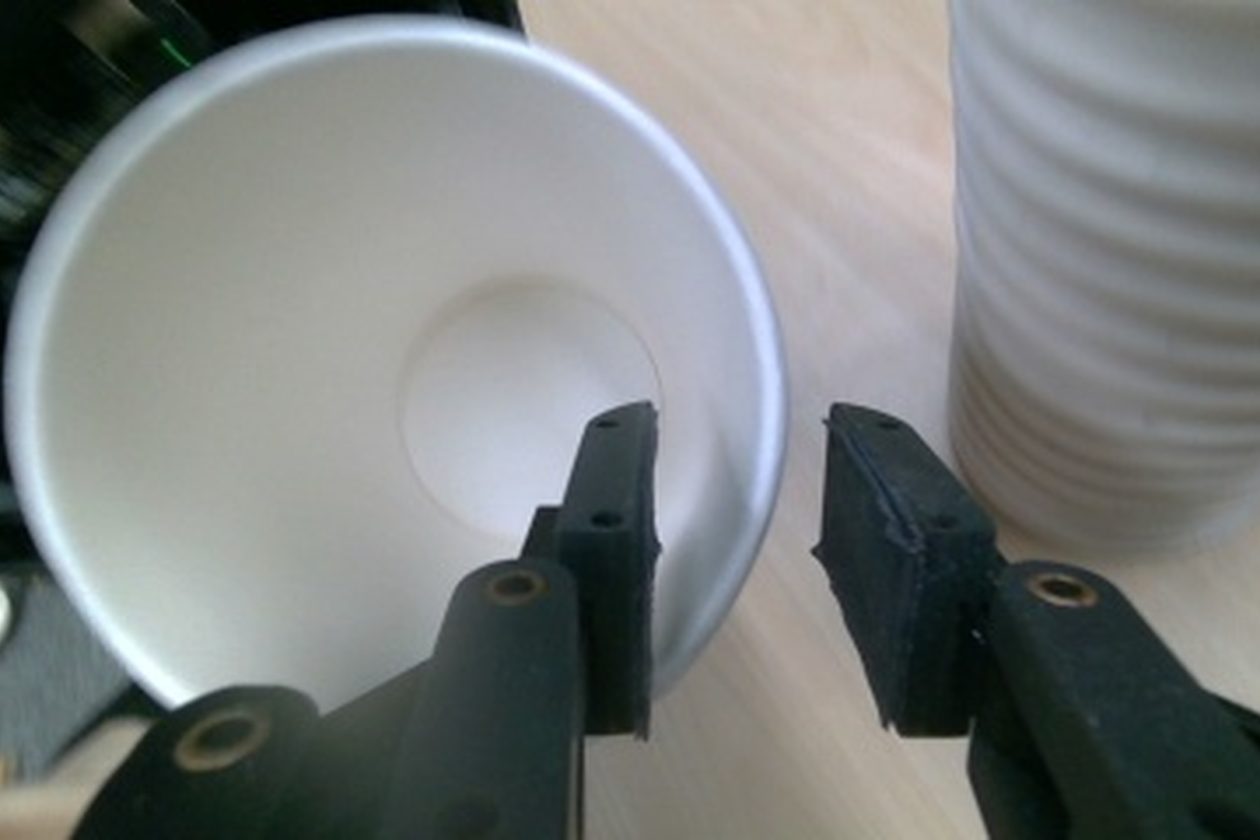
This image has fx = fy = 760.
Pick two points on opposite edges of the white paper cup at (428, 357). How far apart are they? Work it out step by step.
True size ≈ 12.1 cm
Opposite edges: (9, 379), (778, 339)
Apparent size = sqrt((778 - 9)^2 + (379 - 339)^2) = 770 px
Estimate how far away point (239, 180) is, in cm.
13.1
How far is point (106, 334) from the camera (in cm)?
12.5
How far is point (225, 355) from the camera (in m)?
0.14
